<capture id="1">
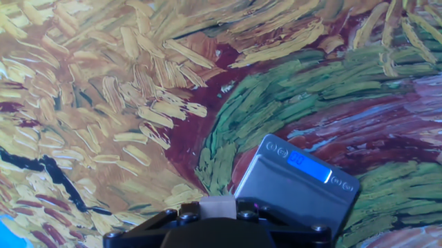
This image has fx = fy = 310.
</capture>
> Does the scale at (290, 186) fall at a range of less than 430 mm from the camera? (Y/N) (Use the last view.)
Y
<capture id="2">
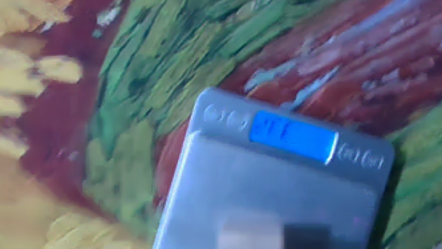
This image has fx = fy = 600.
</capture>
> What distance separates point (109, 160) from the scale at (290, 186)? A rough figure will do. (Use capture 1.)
188 mm
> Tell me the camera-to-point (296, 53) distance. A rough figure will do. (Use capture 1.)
331 mm
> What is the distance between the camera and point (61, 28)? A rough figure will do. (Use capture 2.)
323 mm
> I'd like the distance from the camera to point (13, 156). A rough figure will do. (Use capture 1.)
331 mm
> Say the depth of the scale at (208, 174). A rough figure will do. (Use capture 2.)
309 mm
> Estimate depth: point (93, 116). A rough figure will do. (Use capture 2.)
324 mm
